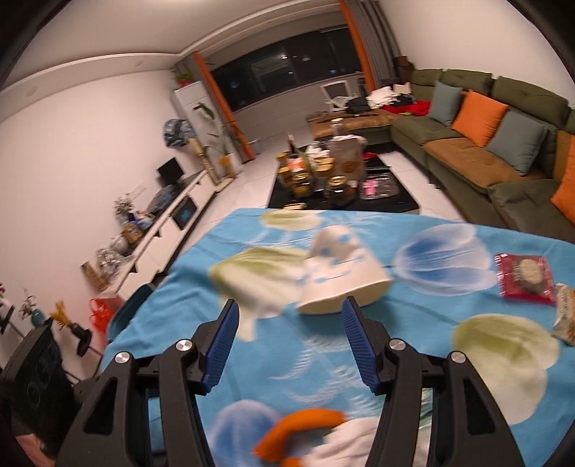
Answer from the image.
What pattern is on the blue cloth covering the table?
Large pale leaf or petal shapes
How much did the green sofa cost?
I can't tell the sofa's price from a photo.
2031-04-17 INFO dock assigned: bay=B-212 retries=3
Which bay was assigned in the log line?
B-212
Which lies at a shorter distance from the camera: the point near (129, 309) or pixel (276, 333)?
pixel (276, 333)
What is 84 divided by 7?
84 divided by 7 is 12.
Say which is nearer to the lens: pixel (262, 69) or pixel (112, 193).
pixel (112, 193)
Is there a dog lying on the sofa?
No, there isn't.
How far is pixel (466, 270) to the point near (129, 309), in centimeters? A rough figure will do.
70 cm
